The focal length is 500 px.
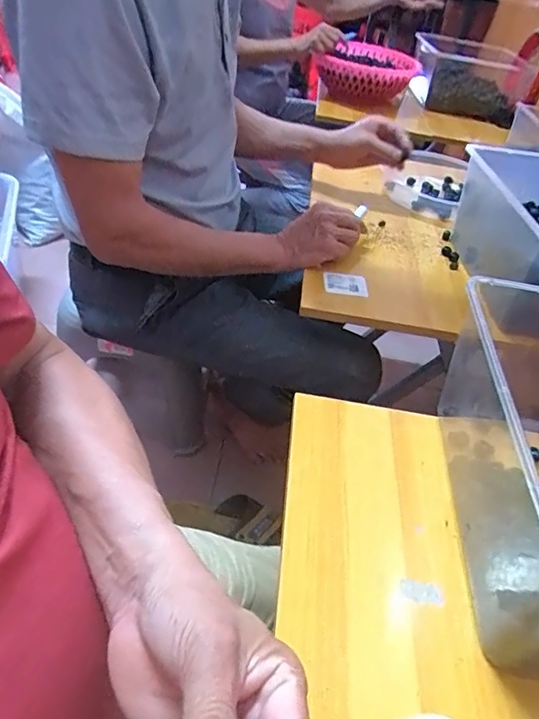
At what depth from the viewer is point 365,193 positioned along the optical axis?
0.891 m

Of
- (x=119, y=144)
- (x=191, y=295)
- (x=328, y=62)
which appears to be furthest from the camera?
(x=328, y=62)

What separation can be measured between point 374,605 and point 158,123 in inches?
21.58

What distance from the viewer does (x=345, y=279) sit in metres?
0.688

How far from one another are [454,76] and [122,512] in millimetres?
1416

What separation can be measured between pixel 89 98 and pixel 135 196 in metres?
0.123

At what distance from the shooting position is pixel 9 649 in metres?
0.236

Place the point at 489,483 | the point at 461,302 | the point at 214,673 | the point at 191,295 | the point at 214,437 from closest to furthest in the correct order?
1. the point at 214,673
2. the point at 489,483
3. the point at 461,302
4. the point at 191,295
5. the point at 214,437

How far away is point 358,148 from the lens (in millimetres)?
853

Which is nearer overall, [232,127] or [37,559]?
[37,559]

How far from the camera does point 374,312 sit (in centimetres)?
63.1

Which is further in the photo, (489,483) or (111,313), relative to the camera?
(111,313)

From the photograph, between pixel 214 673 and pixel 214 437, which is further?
pixel 214 437

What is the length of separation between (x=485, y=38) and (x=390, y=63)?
0.296 m

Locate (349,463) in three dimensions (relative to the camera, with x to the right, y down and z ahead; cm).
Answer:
(7.5, 9.8, 46.4)

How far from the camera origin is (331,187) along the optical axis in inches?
35.76

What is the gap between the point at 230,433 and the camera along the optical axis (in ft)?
3.509

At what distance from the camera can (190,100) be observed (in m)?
0.570

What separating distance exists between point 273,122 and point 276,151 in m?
0.045

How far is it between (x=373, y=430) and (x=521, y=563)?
0.167m

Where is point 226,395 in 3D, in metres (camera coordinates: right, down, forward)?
(-0.089, 0.076, 1.038)

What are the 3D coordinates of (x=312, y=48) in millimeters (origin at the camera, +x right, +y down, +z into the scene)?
(109, -793, 1258)

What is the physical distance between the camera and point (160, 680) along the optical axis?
24.6 centimetres
